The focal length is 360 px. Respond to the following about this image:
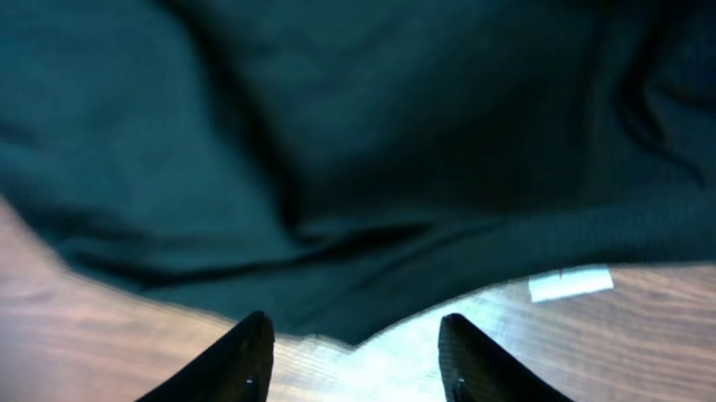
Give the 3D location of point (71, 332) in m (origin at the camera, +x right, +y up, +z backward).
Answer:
(-0.195, -0.092, -0.247)

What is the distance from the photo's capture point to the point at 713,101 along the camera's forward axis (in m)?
0.11

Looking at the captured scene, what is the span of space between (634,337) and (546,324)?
0.03 m

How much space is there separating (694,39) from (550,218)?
6.4cm

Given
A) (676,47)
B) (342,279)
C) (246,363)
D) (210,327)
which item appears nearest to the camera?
(246,363)

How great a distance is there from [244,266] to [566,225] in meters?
0.14

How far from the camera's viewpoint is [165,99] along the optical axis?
0.16 m

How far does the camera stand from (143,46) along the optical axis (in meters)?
0.16

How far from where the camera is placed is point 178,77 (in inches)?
6.15

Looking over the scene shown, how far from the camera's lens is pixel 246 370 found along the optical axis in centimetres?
7.6

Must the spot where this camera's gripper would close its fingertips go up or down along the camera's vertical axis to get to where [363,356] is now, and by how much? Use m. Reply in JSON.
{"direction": "down", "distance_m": 0.041}

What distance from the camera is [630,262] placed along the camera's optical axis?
0.12m

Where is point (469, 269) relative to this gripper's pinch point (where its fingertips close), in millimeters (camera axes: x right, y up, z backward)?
(45, 7, -47)

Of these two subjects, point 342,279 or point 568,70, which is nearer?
point 568,70

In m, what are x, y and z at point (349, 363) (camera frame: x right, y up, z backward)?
(-0.002, -0.081, -0.177)

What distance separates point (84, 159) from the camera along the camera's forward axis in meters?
0.19

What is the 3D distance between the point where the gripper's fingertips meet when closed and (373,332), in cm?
7.6

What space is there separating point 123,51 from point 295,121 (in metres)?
0.09

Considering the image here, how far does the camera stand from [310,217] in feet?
0.51

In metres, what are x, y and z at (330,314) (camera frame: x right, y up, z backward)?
(-0.011, -0.053, -0.168)

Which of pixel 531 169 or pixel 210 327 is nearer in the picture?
pixel 531 169

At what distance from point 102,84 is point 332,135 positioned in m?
0.12

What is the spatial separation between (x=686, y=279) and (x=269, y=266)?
16.0 cm

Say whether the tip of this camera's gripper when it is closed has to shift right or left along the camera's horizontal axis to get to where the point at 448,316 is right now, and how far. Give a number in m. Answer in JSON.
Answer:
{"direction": "right", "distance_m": 0.023}

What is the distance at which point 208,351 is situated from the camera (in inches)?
2.74

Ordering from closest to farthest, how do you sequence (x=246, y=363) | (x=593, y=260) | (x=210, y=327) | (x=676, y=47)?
1. (x=246, y=363)
2. (x=676, y=47)
3. (x=593, y=260)
4. (x=210, y=327)

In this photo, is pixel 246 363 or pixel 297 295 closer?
pixel 246 363
